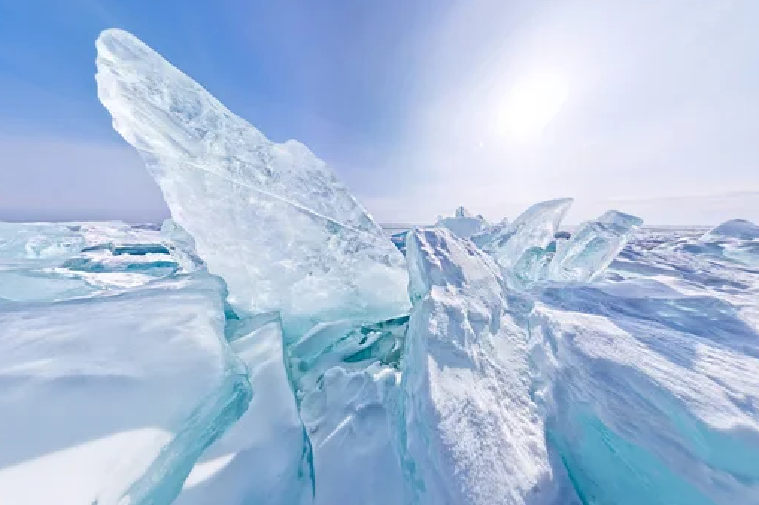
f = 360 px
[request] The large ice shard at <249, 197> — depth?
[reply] 4.4 feet
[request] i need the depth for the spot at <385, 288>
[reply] 4.8 feet
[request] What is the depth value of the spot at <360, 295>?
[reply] 4.6 feet
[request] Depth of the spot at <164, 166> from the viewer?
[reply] 4.0 feet
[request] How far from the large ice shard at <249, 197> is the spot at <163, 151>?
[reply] 1.0 feet
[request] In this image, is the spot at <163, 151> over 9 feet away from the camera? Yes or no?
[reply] no
